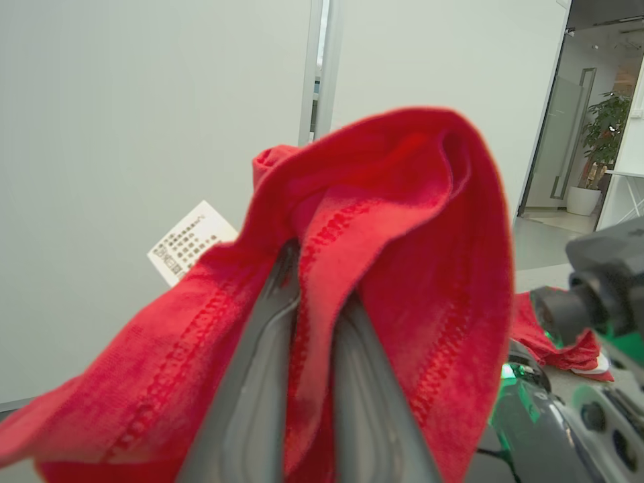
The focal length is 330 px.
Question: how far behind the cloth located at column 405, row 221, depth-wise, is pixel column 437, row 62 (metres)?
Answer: 0.841 metres

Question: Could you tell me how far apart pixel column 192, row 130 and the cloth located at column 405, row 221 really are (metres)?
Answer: 0.671 metres

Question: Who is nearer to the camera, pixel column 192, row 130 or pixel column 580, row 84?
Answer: pixel column 192, row 130

